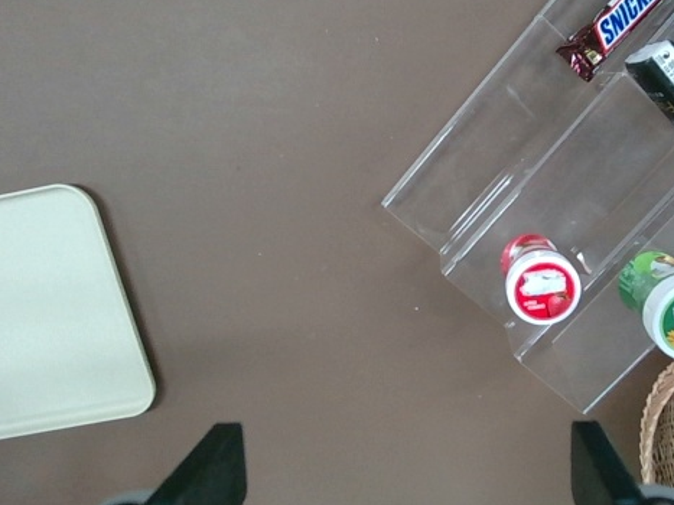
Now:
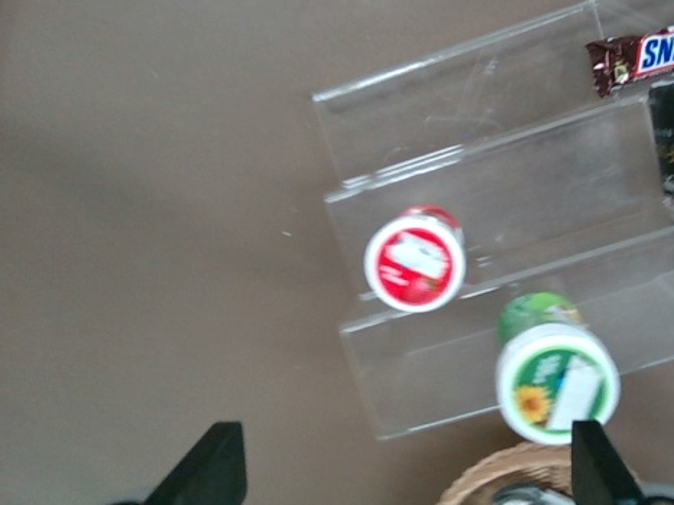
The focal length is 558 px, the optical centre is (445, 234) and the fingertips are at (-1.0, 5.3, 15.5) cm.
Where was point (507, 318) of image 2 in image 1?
[625, 288]
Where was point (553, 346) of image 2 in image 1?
out of view
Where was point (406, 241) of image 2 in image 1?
[530, 278]
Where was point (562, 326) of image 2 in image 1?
[672, 278]
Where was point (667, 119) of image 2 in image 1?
[654, 86]
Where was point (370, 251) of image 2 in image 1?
[509, 298]
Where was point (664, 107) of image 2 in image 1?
[647, 79]
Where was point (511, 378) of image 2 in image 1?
[660, 332]
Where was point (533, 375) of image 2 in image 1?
[673, 321]
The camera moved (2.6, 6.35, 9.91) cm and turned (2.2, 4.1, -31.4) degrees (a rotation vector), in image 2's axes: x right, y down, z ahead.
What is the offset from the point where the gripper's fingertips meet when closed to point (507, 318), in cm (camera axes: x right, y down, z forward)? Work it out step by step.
In image 1: (625, 288)
Lens distortion: small
Corrected for the turn = (625, 288) rotated by (-2.2, -4.1, 31.4) degrees = (526, 382)
Parallax in y = 382 - 318 = 64 px
Pixels from centre = 382 - 234 = 148 px
Depth = (focal length * move down - pixels from centre * move ahead) / parallax = (558 * 6.35 - 148 * 9.91) / 64 = (3543.3 - 1466.68) / 64 = 2076.62 / 64 = 32.4 cm
Right of the camera = (x - centre x) * depth / focal length = (507 - 445) * 32.4 / 558 = 3.6 cm
Down from the camera = (y - centre y) * depth / focal length = (318 - 234) * 32.4 / 558 = 4.9 cm
From the fingertips = (right, down, depth) - fingertips = (3.6, 4.9, 32.4) - (-1.0, 5.3, 15.5) = (4.6, -0.4, 16.9) cm
Between the fingers? no
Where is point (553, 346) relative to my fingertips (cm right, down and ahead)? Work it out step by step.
In image 1: out of view, so can't triangulate
Depth ≈ 25.5 cm
Right of the camera = (x - centre x) * depth / focal length = (553 - 445) * 25.5 / 558 = 4.9 cm
Down from the camera = (y - centre y) * depth / focal length = (346 - 234) * 25.5 / 558 = 5.1 cm
From the fingertips = (right, down, depth) - fingertips = (4.9, 5.1, 25.5) - (-1.0, 5.3, 15.5) = (5.9, -0.2, 10.0) cm
Between the fingers? no
